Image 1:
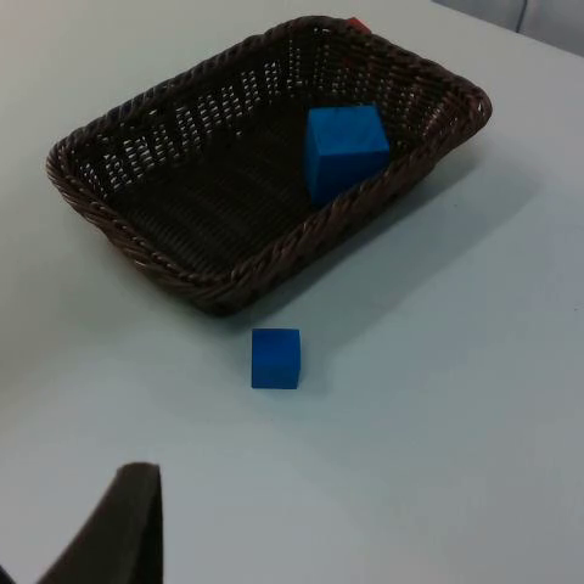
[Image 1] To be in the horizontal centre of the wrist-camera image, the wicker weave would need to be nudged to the right.
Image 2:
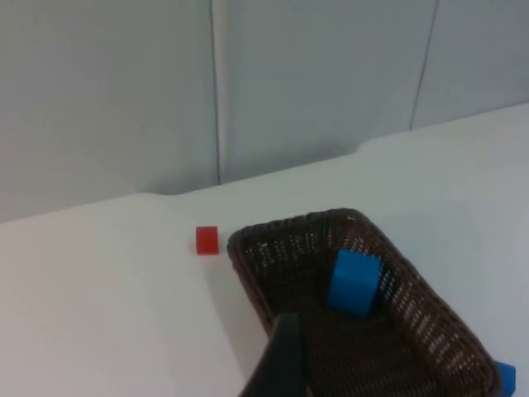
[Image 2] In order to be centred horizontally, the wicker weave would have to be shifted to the left.
